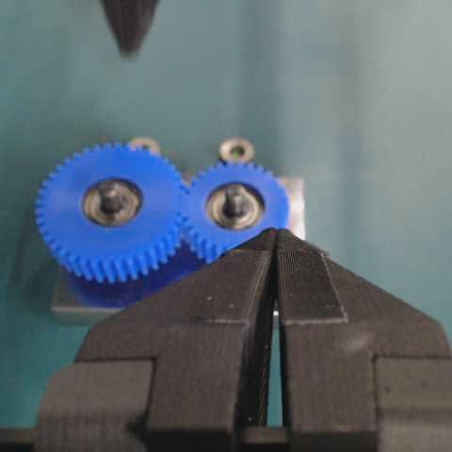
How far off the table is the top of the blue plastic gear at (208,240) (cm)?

6.9

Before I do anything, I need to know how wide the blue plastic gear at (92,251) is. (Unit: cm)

8.1

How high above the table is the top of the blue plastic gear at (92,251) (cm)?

6.8

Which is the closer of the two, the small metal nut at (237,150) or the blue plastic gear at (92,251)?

blue plastic gear

